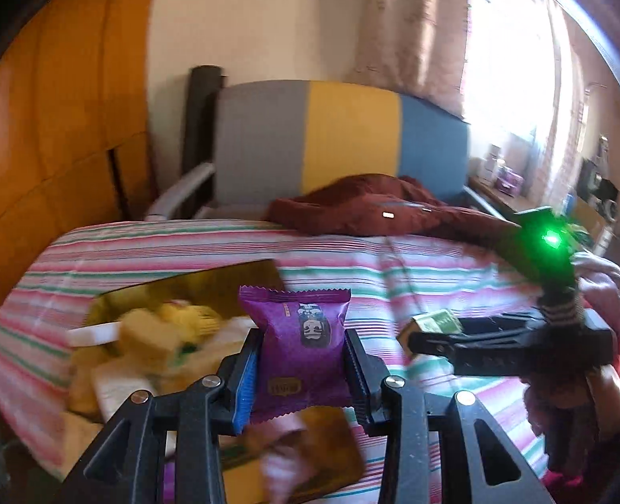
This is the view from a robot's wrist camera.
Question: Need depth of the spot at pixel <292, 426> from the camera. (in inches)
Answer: about 6.2 inches

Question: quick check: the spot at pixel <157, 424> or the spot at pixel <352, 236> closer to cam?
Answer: the spot at pixel <157, 424>

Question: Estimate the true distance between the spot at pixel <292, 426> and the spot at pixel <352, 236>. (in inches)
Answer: about 14.4 inches

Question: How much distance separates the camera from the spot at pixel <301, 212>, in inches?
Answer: about 17.5 inches

